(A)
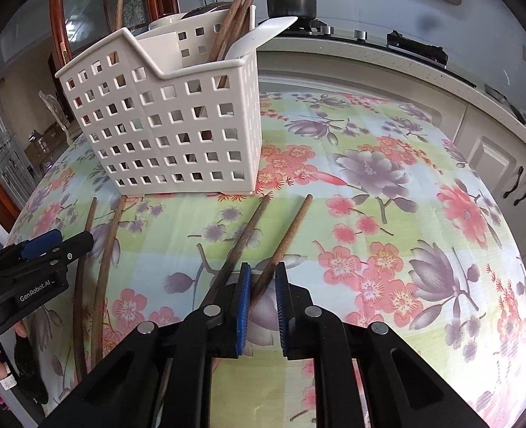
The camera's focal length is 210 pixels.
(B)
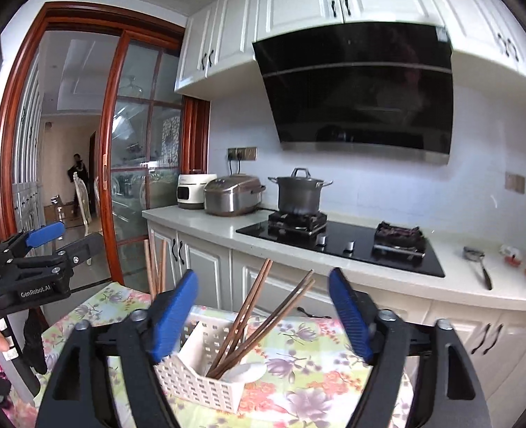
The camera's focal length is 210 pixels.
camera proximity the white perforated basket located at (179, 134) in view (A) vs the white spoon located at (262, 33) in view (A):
white spoon
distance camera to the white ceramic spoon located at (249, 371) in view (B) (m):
0.200
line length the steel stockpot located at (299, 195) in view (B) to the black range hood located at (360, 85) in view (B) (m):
0.564
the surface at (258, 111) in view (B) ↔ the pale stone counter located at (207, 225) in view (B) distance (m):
0.848
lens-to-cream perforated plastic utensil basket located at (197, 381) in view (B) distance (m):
0.207
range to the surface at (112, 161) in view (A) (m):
0.151
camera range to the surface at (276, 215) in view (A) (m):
0.164
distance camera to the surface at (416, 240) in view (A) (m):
0.138
